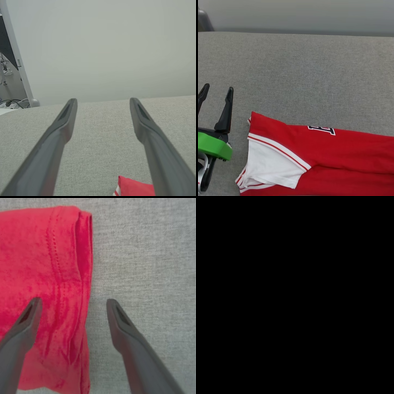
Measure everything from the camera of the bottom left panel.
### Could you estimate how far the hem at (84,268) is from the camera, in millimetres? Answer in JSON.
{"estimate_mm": 108}

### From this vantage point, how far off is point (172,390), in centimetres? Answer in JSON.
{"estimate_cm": 6.0}

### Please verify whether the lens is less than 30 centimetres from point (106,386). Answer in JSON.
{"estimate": true}

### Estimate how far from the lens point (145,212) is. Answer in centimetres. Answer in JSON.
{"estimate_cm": 11.4}

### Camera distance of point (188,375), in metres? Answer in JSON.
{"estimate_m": 0.133}

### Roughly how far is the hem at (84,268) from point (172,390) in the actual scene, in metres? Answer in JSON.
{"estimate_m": 0.077}

